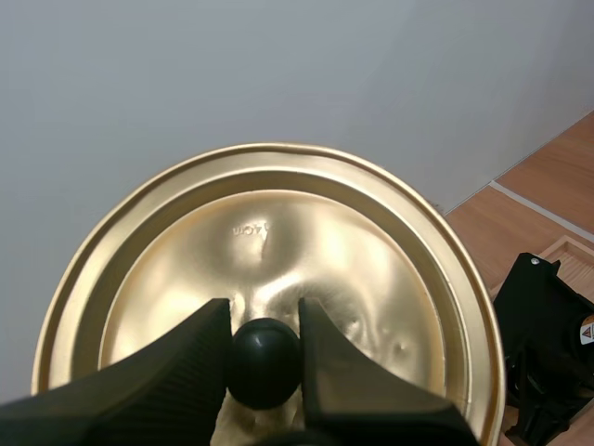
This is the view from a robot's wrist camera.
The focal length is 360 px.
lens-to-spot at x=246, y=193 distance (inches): 6.0
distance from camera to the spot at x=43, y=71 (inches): 9.4
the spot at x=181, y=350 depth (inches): 3.2
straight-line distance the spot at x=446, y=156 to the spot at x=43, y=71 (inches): 18.5
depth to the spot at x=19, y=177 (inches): 10.5
